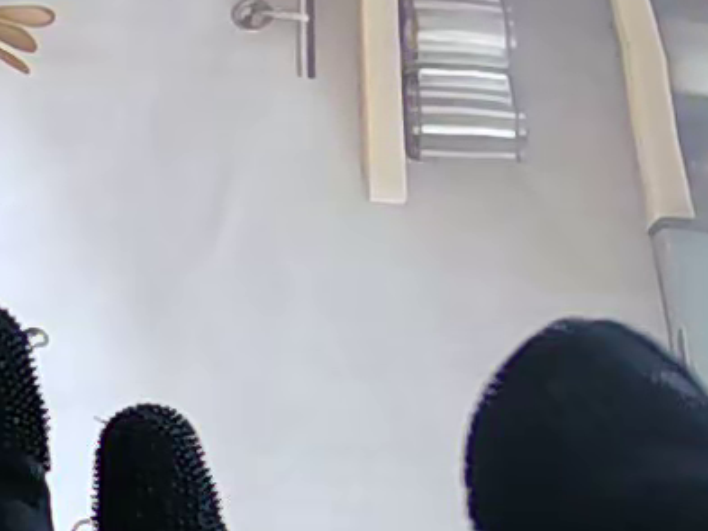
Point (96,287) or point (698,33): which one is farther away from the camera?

Point (698,33)

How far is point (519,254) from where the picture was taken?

Approximately 30.5 inches

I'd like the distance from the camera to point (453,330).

Approximately 29.0 inches

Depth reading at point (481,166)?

Approximately 31.3 inches

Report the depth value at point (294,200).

Approximately 29.1 inches

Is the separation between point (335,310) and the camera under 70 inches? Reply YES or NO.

YES

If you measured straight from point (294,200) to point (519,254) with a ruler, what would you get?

Approximately 6.3 inches

